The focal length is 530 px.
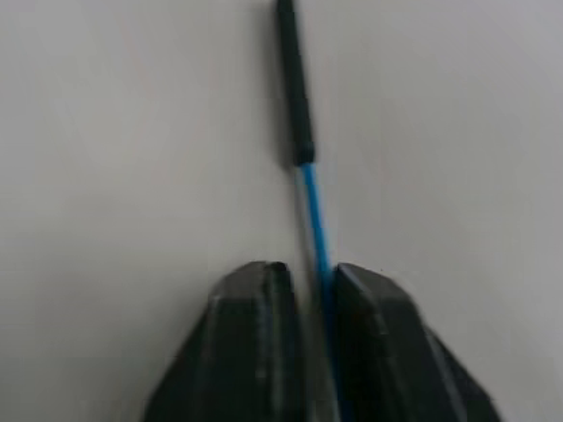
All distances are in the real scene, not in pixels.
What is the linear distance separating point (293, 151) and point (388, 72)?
0.03m

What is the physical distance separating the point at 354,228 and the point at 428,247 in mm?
15

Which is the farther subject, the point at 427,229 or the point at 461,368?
the point at 427,229

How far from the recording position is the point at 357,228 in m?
0.11

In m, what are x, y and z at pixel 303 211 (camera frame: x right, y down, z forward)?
(0.004, 0.000, 0.106)

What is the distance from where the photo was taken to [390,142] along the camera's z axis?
11.1cm

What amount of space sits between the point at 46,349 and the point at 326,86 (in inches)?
2.93

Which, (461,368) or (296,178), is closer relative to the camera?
(461,368)

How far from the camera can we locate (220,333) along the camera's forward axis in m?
0.07

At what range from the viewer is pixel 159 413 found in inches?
2.41

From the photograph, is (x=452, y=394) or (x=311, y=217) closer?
(x=452, y=394)

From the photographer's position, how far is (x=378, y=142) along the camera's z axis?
0.11 metres

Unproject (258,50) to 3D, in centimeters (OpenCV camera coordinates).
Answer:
(-0.5, -3.4, 11.5)

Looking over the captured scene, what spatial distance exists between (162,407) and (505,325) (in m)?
0.07

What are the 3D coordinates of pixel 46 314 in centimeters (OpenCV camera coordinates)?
(-4.2, 1.9, 9.4)

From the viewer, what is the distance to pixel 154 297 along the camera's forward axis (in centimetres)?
9.8

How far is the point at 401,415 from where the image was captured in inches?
2.32

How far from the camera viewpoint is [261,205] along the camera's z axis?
10.5cm

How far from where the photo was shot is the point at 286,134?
0.11 meters
